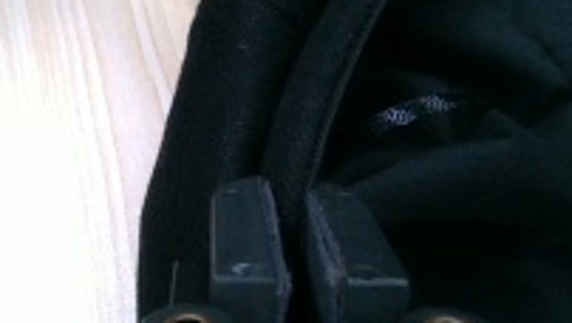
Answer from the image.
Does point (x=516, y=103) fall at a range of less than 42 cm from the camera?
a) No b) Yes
b
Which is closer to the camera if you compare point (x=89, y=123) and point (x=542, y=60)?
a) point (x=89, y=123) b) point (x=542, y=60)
b
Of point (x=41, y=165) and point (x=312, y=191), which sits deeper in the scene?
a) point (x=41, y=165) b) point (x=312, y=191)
a
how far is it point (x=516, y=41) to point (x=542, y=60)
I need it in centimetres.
1.0 cm
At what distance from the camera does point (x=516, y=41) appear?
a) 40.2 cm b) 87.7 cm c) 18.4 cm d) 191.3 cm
c
